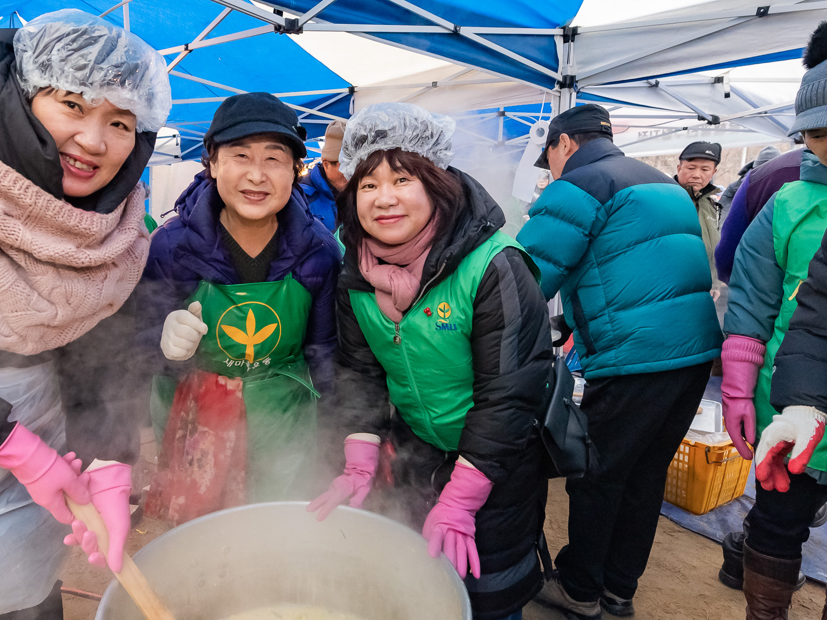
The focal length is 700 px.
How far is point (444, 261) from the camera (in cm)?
129.2
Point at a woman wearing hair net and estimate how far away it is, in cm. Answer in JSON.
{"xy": [442, 386], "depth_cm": 139.2}
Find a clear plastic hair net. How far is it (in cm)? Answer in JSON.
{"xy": [93, 65], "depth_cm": 108.4}
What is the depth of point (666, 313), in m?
1.758
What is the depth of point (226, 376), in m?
1.613
